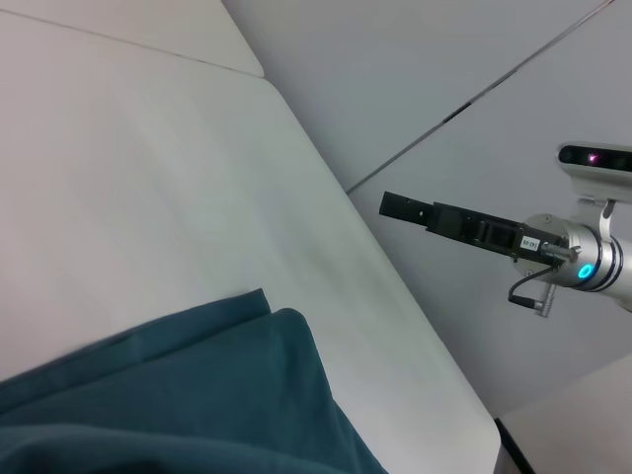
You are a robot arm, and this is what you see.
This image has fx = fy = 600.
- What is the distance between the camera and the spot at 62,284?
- approximately 14.4 inches
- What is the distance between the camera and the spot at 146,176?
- approximately 19.7 inches
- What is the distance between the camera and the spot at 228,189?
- approximately 23.5 inches
